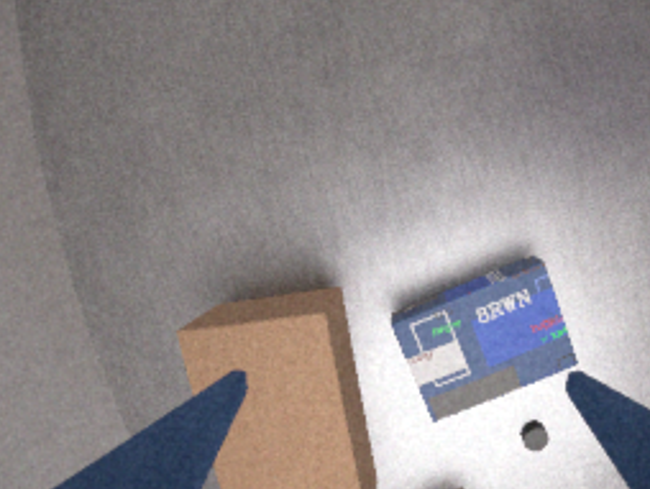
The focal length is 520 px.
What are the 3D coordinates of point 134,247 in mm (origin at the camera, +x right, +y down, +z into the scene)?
(-123, 2, 320)

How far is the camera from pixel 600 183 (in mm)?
270

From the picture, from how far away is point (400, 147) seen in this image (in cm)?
28.6

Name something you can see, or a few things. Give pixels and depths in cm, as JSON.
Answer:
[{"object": "cap", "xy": [533, 436], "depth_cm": 28.0}, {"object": "box", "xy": [484, 339], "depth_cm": 26.5}]

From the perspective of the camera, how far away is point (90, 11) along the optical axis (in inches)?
12.11

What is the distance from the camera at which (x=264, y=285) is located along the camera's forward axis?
0.308 meters

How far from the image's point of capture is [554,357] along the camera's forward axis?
0.854ft

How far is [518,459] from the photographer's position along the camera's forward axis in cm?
29.6

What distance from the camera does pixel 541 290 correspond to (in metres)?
0.258

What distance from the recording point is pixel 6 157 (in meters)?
0.677
